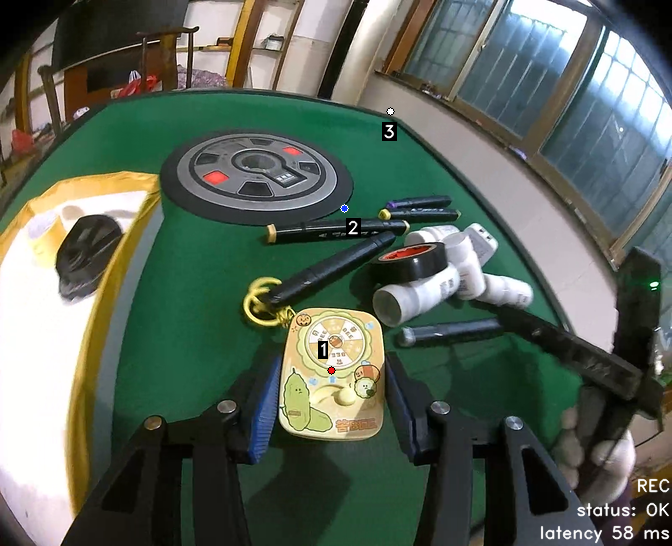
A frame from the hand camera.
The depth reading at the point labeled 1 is 104mm.
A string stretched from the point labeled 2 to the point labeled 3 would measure 1711mm.
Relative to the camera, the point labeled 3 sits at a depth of 1456mm.
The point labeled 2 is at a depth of 259mm.
